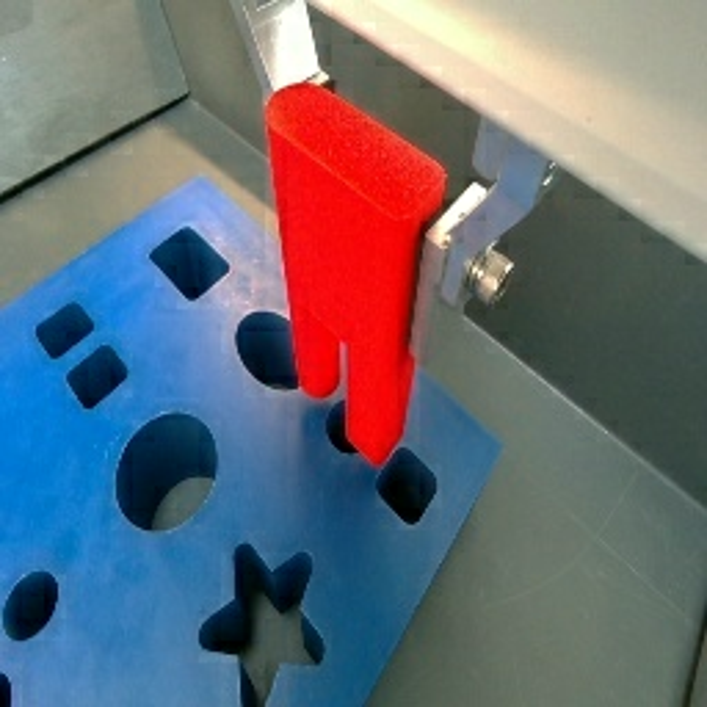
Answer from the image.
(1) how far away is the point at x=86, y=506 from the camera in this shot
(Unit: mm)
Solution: 177
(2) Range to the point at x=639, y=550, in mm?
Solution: 232
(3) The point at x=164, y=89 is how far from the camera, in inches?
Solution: 16.1
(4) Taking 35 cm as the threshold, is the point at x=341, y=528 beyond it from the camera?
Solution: no
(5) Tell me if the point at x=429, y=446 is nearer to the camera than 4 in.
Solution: no
